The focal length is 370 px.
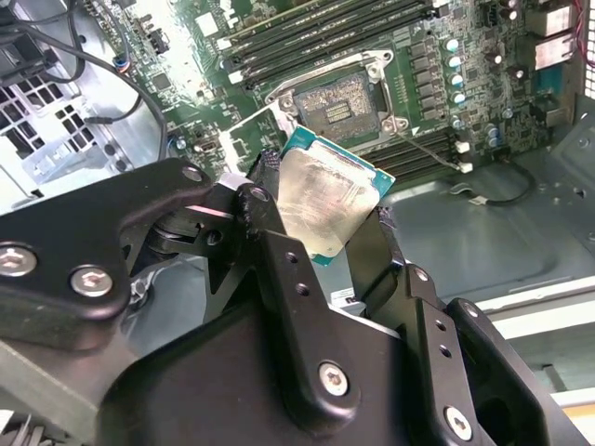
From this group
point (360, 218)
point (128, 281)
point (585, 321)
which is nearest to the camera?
point (128, 281)

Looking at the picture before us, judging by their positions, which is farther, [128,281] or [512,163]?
[512,163]

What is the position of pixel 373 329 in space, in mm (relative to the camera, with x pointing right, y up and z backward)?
(19, -26, -89)

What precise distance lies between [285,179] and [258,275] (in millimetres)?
65

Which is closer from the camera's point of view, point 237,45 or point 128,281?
point 128,281

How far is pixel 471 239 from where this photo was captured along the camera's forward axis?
270 millimetres

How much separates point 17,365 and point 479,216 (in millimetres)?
296

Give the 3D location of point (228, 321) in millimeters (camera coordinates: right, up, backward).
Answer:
(-13, -19, -71)

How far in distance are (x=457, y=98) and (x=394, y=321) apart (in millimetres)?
237

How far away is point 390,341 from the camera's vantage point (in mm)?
88

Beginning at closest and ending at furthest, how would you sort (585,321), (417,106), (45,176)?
1. (585,321)
2. (45,176)
3. (417,106)

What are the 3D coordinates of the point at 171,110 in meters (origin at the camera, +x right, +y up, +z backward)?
(-0.101, 0.091, -0.300)

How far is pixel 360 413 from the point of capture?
66mm

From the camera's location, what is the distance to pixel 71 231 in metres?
0.067

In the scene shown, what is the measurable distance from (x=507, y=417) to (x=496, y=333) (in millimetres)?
24

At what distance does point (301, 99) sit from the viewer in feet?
0.950

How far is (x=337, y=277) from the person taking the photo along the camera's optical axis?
28.5cm

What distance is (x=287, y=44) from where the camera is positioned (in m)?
0.268

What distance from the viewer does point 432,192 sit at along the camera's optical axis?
0.330m

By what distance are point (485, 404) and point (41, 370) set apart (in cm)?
9.9

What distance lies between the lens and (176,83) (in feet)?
0.944

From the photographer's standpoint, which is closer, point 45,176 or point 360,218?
point 360,218

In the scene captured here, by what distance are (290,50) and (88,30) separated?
6.10 inches
